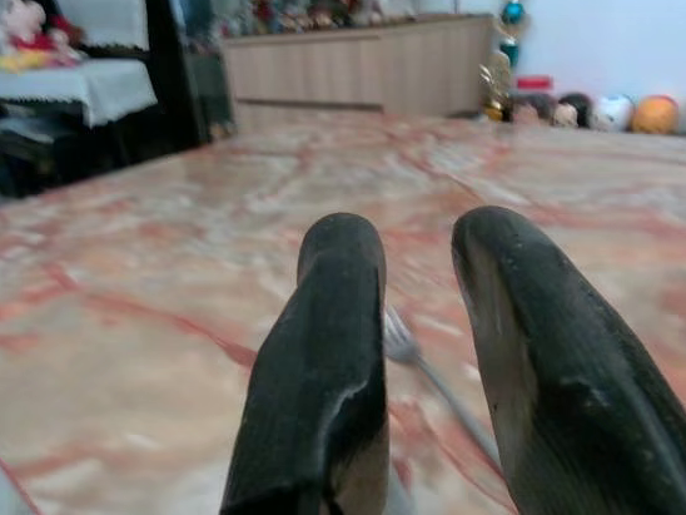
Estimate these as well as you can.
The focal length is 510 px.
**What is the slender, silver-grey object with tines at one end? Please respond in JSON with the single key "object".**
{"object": "fork"}

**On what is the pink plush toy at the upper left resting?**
A white cloth-covered surface

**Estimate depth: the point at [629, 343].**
6.7 centimetres

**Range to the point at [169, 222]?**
60.6 centimetres

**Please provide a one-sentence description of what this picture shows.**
Two dark gripper fingers extend over a glossy, marble-patterned surface on which a fork lies, with a wooden cabinet, a cloth-covered piece of furniture and several round objects in the blurred background.

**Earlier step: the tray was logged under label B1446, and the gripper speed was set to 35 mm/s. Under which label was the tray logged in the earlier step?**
B1446

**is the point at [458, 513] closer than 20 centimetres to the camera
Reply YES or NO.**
NO

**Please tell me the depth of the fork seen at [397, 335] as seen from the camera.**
36.2 centimetres

